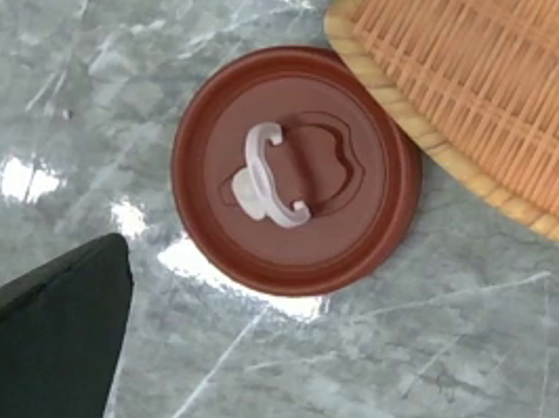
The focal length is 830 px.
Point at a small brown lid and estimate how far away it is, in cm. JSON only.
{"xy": [297, 169], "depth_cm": 37.1}
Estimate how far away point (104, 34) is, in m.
0.41
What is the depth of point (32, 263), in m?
0.42
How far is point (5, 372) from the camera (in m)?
0.10
